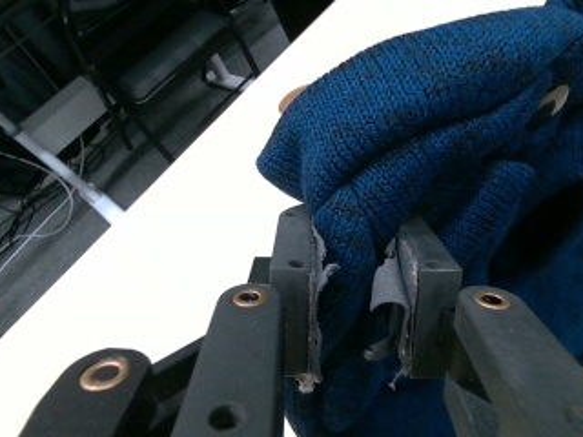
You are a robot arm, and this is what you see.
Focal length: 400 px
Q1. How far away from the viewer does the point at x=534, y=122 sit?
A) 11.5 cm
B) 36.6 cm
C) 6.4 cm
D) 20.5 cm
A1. A

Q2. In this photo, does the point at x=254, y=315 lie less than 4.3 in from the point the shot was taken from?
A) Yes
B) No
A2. A

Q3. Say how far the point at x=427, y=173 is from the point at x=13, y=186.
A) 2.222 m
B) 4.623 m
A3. A

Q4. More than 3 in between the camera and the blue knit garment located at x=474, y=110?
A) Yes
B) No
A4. A

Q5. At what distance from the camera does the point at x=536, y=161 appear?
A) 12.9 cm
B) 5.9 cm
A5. A

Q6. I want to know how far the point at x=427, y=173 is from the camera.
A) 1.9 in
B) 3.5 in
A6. B

